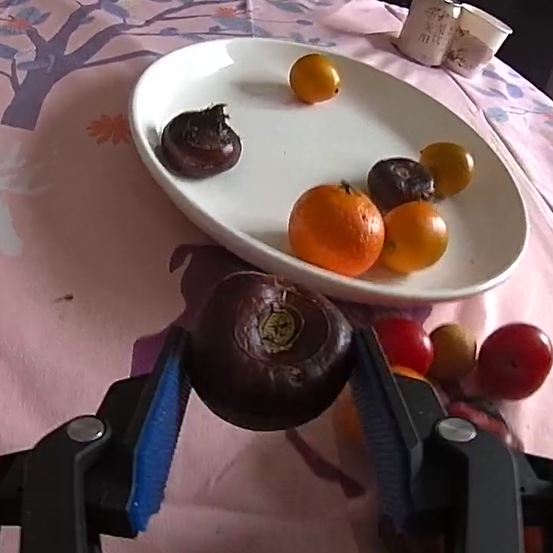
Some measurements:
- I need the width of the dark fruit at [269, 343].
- 3.9 cm
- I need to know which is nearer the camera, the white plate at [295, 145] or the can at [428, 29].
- The white plate
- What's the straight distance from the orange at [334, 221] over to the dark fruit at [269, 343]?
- 10.5 cm
